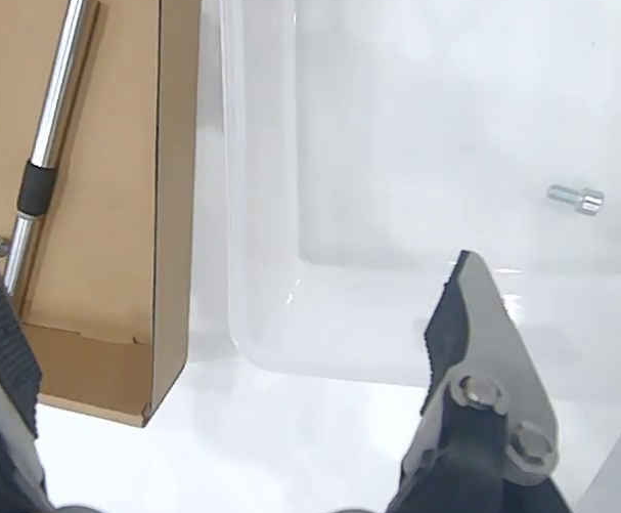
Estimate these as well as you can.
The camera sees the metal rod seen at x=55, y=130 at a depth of 26.3 centimetres.
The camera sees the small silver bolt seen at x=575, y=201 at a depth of 25.8 centimetres.
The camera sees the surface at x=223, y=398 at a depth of 31.3 centimetres.
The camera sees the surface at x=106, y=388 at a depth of 26.5 centimetres.
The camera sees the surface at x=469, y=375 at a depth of 9.7 centimetres.
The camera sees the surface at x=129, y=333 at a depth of 30.3 centimetres.
